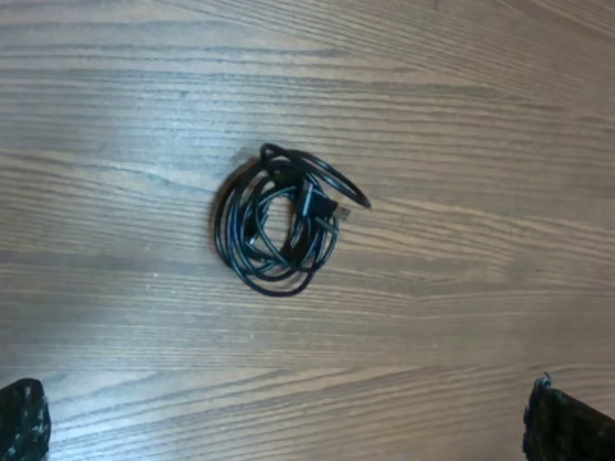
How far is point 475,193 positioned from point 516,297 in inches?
5.06

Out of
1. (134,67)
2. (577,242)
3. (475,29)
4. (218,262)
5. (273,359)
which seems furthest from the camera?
(577,242)

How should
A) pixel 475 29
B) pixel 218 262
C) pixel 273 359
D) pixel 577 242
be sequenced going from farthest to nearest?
pixel 577 242 > pixel 475 29 > pixel 273 359 > pixel 218 262

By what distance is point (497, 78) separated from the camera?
49.3 cm

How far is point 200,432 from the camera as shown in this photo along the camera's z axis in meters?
0.41

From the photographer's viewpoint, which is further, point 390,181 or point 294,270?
point 390,181

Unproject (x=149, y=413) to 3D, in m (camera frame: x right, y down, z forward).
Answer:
(-0.128, 0.149, 0.396)

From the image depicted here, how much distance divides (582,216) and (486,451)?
28.3 cm

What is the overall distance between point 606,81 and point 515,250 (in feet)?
0.71

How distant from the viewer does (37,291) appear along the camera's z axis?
354 millimetres

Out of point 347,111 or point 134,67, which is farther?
point 347,111

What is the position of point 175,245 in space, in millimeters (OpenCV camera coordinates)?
(-104, 12, 389)

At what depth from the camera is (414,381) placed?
1.630 feet

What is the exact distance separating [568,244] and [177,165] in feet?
1.43

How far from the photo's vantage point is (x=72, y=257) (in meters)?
0.36

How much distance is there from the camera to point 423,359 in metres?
0.50

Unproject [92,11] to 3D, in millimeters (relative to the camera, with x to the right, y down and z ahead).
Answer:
(-153, -156, 347)

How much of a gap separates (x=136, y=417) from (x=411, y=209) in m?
0.30

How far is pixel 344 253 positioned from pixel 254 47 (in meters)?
0.19

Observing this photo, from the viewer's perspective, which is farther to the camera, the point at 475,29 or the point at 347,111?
the point at 475,29

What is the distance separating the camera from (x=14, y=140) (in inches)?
13.27

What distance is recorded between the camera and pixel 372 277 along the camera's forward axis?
0.46 meters

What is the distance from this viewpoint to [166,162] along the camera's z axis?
0.38 meters
